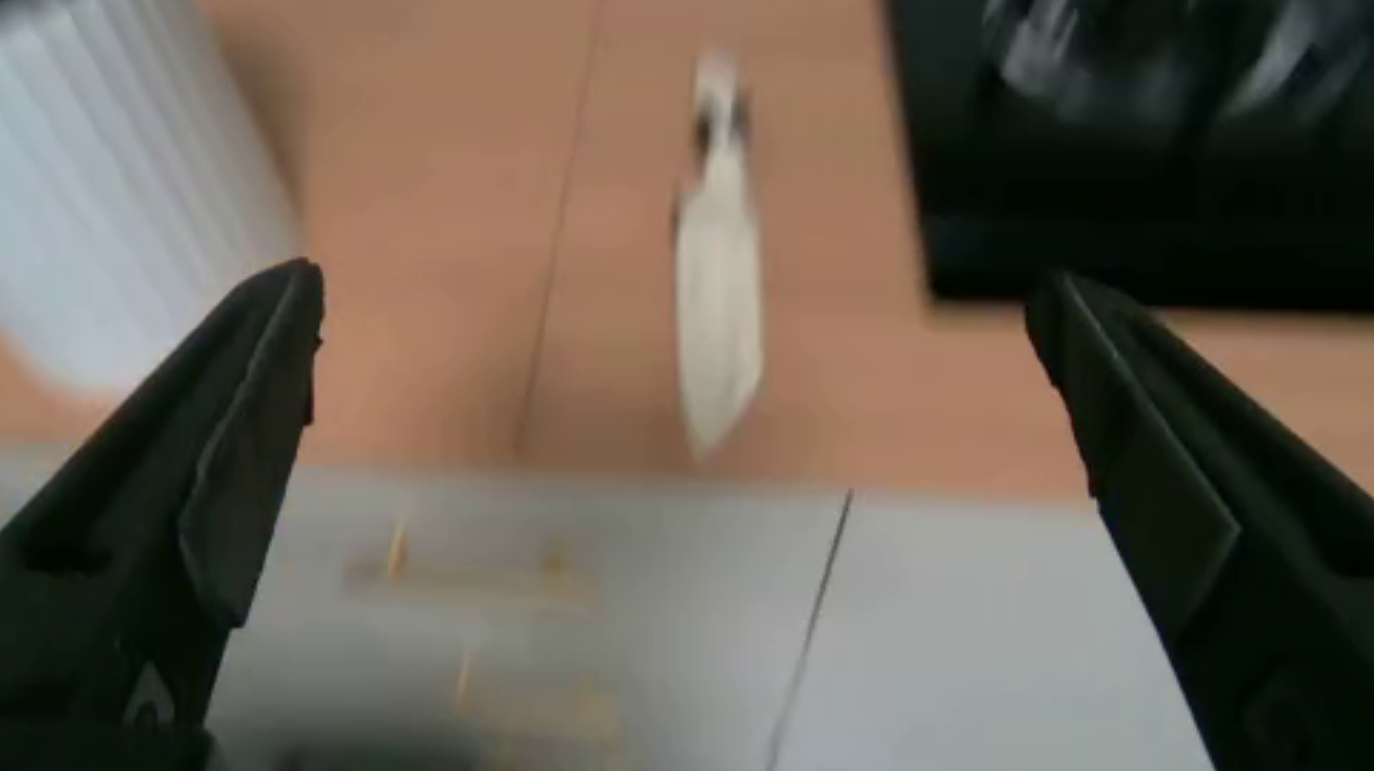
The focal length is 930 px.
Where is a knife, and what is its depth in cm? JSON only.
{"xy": [709, 258], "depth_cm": 47.6}
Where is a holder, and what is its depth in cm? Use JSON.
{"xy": [18, 118], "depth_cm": 33.0}
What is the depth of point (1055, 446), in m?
0.41
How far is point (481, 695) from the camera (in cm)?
78.1
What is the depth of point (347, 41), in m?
0.63
